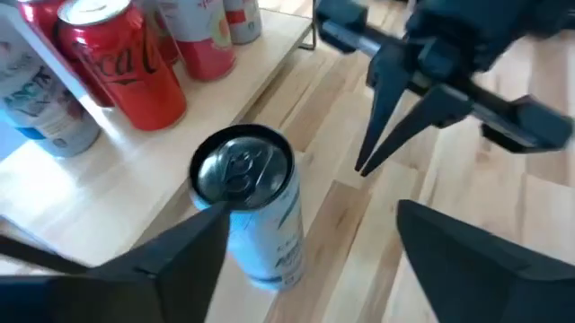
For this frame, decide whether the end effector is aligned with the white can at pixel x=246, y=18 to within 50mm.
no

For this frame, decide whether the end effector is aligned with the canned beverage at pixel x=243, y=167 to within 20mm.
no

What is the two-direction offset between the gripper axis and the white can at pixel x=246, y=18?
The gripper should go 66mm to the left and 104mm up.

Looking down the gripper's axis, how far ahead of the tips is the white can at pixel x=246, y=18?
312mm more.

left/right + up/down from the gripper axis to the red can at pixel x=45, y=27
To center the red can at pixel x=45, y=27 on the tool axis, the gripper moves 224mm to the left and 82mm up.

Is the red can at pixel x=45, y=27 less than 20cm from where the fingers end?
no

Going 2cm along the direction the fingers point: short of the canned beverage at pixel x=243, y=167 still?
yes

